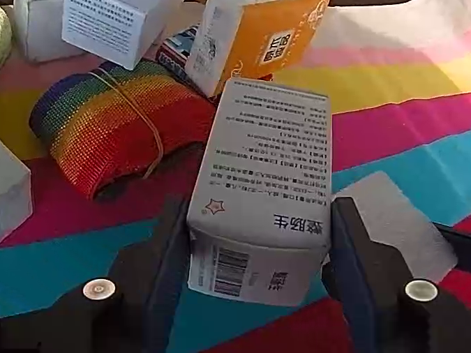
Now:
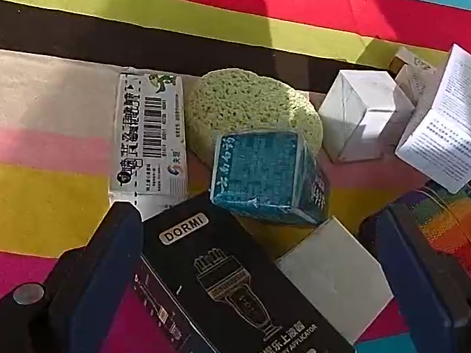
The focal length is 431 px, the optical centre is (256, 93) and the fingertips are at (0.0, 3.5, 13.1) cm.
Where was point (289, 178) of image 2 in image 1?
out of view
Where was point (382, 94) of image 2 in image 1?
out of view
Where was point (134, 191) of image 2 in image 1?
out of view
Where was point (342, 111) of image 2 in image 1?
[20, 9]
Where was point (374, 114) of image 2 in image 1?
[41, 3]
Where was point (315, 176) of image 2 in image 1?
out of view
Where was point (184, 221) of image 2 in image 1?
out of view
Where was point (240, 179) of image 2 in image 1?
out of view
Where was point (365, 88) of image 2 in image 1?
out of view
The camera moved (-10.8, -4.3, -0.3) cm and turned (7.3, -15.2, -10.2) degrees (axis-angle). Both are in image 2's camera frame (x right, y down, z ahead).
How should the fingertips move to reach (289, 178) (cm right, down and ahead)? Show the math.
Same point in image 1: out of view, so can't triangulate
Estimated depth ≈ 13.5 cm
Right of the camera = (x - centre x) × depth / focal length = (289 - 256) × 13.5 / 431 = 1.0 cm
Down from the camera = (y - centre y) × depth / focal length = (178 - 93) × 13.5 / 431 = 2.7 cm
From the fingertips = (right, down, depth) - fingertips = (1.0, 2.7, 13.5) - (0.0, 3.5, 13.1) = (1.0, -0.8, 0.4) cm
Would closing now pinch that exact spot? maybe
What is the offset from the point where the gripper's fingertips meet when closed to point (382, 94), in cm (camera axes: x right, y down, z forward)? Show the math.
Same point in image 1: out of view, so can't triangulate
Estimated depth ≈ 23.4 cm
Right of the camera ≈ 7.1 cm
Down from the camera ≈ 0.0 cm
From the fingertips = (right, down, depth) - fingertips = (7.1, 0.0, 23.4) - (0.0, 3.5, 13.1) = (7.1, -3.5, 10.3) cm
Would closing now pinch that exact spot? no
